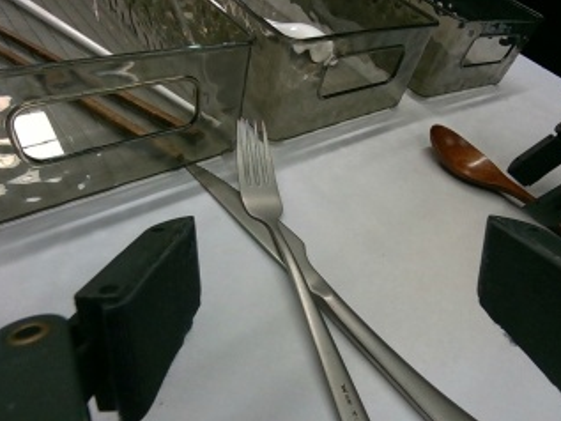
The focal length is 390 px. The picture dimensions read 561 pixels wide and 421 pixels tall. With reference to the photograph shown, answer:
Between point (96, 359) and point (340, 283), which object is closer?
point (96, 359)

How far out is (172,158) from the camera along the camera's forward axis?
227 millimetres

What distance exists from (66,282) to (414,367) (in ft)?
0.542

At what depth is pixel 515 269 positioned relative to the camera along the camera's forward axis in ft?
0.255

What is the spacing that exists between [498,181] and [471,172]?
0.070ft

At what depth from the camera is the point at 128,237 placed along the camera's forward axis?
0.654 ft

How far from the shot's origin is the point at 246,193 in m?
0.230

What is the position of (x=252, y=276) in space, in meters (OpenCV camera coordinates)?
(-0.014, 0.034, 0.196)

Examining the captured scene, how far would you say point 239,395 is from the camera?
0.517 feet

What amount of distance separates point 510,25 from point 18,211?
414 millimetres

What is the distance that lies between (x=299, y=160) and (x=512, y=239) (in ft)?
0.639

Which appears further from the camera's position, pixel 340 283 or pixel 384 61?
pixel 384 61

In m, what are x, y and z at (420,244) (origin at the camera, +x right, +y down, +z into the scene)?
(0.087, 0.021, 0.233)

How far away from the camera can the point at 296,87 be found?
242 mm

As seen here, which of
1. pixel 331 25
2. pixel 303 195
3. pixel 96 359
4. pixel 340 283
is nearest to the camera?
pixel 96 359

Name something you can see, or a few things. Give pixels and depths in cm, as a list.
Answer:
- shiny metal fork [276, 237]: 21.3 cm
- metal knife [360, 331]: 18.3 cm

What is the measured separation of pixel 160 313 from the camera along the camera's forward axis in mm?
80

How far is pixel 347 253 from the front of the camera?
21.8 centimetres
